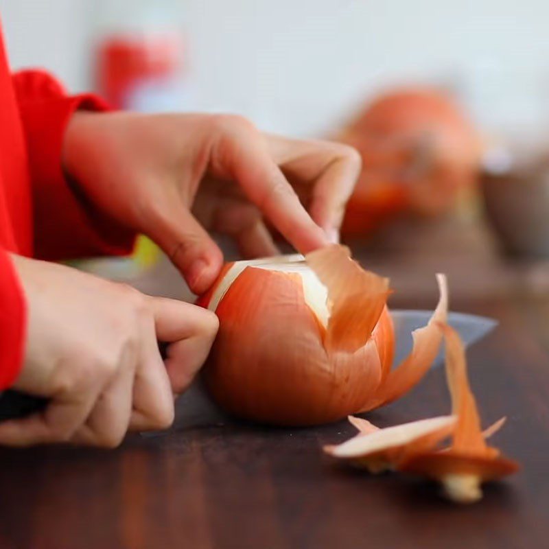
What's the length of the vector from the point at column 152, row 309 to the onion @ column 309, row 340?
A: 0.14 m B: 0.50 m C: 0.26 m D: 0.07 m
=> D: 0.07 m
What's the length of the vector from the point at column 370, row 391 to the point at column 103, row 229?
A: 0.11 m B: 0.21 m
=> B: 0.21 m
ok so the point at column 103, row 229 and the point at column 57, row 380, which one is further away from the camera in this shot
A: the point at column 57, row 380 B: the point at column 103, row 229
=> B: the point at column 103, row 229
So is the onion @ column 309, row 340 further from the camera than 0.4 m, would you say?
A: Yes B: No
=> A: Yes
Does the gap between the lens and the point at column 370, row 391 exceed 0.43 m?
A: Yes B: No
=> A: Yes
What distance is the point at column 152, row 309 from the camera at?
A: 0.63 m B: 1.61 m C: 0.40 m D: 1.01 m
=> A: 0.63 m
